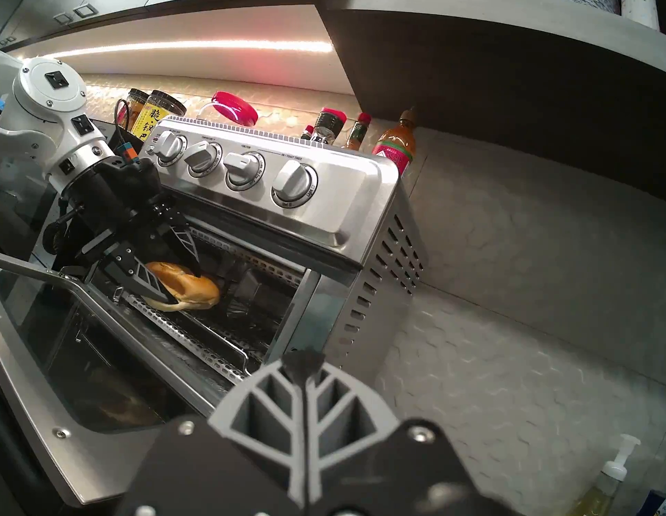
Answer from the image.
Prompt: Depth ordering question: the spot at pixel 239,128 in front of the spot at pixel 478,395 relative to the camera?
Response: Yep.

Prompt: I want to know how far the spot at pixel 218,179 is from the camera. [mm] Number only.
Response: 375

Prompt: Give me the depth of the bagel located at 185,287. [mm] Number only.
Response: 370

